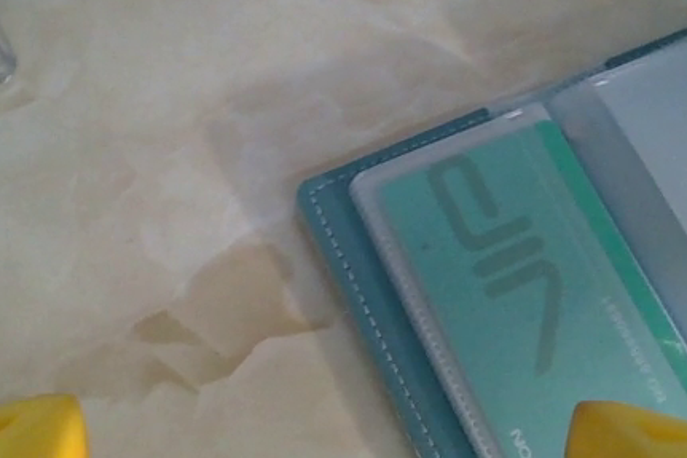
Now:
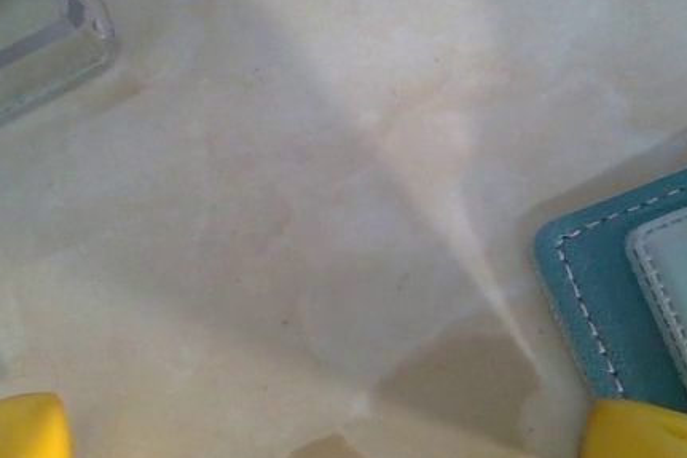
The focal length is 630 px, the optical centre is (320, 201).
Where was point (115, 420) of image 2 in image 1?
[6, 312]
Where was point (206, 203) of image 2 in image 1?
[77, 169]
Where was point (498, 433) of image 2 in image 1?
[268, 302]
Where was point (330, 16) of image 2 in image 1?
[162, 58]
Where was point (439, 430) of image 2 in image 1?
[231, 303]
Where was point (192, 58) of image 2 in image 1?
[69, 80]
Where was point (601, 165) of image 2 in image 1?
[327, 144]
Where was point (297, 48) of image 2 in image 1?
[140, 76]
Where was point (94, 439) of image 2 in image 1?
out of view
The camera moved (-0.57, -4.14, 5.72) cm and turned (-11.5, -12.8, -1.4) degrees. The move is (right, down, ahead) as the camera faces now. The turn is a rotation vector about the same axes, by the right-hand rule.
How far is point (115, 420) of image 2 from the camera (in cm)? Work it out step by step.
Same point in image 1: (6, 312)
Lens distortion: small
With the camera's turn undone = (6, 312) rotated by (11.5, 12.8, 1.4) degrees = (169, 175)
Shift in y = 175 - 420 = -245 px
Pixels from centre = 175 - 201 = -26 px
Depth = (focal length × move down - pixels from centre × move ahead) / shift = (630 × (-4.14) - (-26) × 5.72) / (-245) = (-2608.2 - (-148.72)) / (-245) = -2459.48 / (-245) = 10.0 cm
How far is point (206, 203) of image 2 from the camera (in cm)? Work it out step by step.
Same point in image 1: (77, 169)
Lens distortion: small
With the camera's turn undone = (77, 169) rotated by (11.5, 12.8, 1.4) degrees = (226, 40)
Shift in y = 40 - 203 = -163 px
Pixels from centre = 40 - 201 = -161 px
Depth = (focal length × move down - pixels from centre × move ahead) / shift = (630 × (-4.14) - (-161) × 5.72) / (-163) = (-2608.2 - (-920.92)) / (-163) = -1687.28 / (-163) = 10.4 cm
